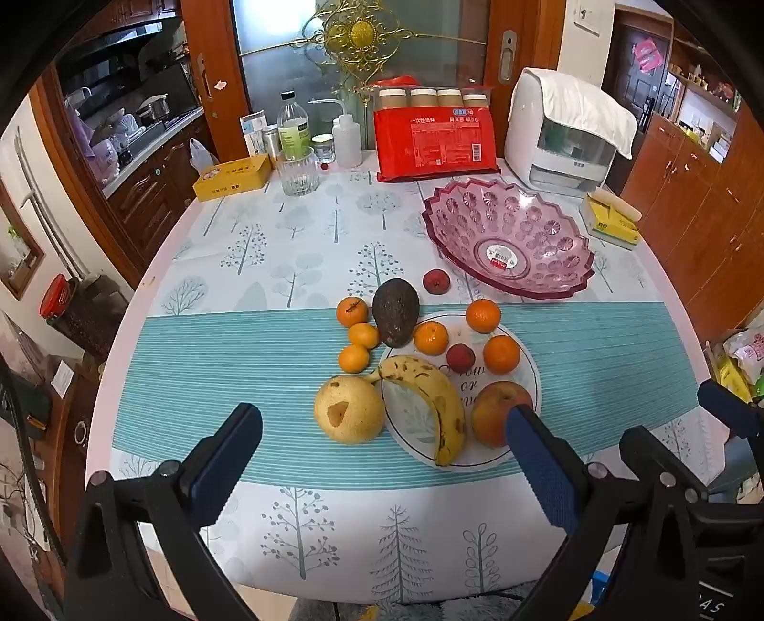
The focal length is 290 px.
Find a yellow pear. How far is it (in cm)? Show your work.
Location: (348, 414)
Edge pixels: (313, 409), (385, 409)
Size in pixels = 385 - 313 = 72 px
Actual size ~ 6.9 cm
Depth = focal length * actual size / size in pixels = 290 * 6.9 / 72 = 27.8 cm
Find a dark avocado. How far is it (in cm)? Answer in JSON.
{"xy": [395, 312], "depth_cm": 33.3}
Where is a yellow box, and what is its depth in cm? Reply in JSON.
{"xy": [232, 178], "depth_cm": 55.3}
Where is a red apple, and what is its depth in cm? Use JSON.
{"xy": [496, 411], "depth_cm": 25.9}
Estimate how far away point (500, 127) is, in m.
0.603
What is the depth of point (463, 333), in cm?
37.0
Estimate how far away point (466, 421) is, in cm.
28.2
